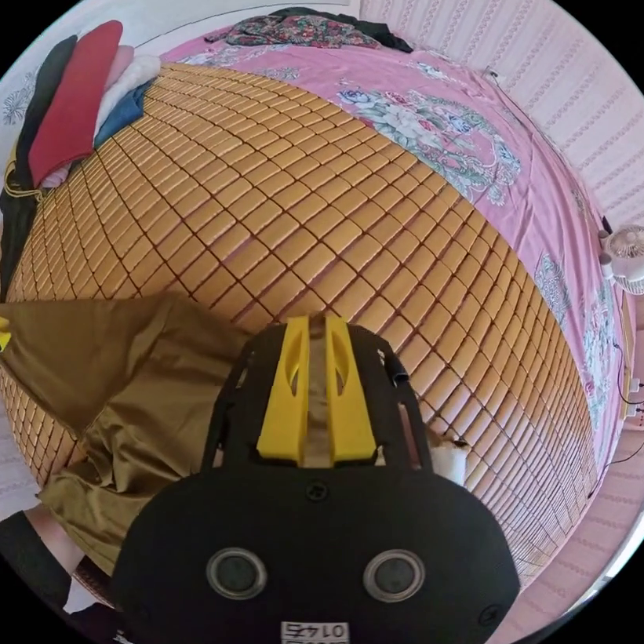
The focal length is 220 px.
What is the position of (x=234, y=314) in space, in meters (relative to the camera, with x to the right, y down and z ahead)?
(-0.070, -0.005, 0.166)

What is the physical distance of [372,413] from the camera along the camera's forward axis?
68 millimetres

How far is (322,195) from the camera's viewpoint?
0.19 metres

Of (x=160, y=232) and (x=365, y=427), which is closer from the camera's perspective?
(x=365, y=427)

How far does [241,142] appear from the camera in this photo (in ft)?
0.63

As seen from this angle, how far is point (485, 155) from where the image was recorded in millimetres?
246

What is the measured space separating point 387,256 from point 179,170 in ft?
0.81

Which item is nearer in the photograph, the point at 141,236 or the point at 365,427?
the point at 365,427

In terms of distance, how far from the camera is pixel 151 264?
0.16 metres

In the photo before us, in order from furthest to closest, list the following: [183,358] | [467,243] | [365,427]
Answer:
[467,243], [183,358], [365,427]

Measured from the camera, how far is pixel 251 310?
0.551ft

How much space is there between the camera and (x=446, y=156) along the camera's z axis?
229 mm

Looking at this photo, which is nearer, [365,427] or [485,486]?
[365,427]

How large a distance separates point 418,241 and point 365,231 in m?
0.06

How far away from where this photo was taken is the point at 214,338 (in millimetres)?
159

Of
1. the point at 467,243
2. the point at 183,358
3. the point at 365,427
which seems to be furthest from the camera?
the point at 467,243

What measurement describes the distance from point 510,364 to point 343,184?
10.31 inches

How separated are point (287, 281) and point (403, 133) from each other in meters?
0.28

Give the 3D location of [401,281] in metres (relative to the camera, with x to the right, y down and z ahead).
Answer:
(0.070, -0.036, 0.185)

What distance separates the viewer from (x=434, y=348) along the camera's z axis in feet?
0.59

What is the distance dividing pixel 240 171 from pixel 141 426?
260 mm

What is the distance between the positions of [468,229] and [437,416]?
0.20 meters

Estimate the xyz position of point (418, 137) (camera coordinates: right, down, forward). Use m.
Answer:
(0.140, -0.263, 0.230)
